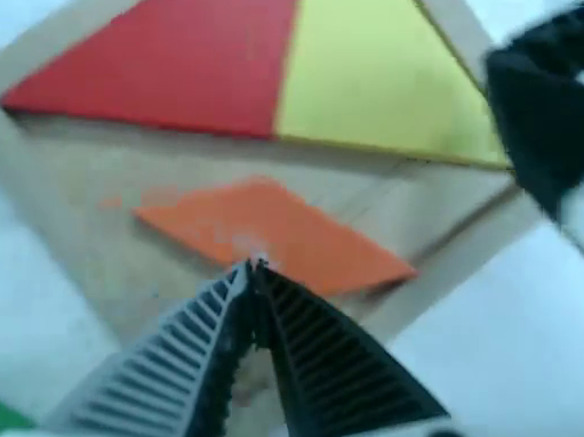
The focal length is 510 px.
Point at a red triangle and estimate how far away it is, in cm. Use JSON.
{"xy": [183, 41], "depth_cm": 13.1}
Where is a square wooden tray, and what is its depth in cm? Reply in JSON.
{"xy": [13, 176], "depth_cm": 13.3}
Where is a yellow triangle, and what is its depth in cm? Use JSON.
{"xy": [378, 62], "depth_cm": 13.4}
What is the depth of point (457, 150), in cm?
13.5
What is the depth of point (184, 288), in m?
0.137
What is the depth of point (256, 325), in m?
0.118
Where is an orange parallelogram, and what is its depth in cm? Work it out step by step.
Pixel: (276, 233)
Edges: (172, 202), (413, 270)
Apparent size = sqrt((413 - 172)^2 + (270 - 202)^2) = 250 px
Physical size: about 6.7 cm
Distance from the camera = focal length * physical size / apparent size = 510 * 6.7 / 250 = 13.7 cm
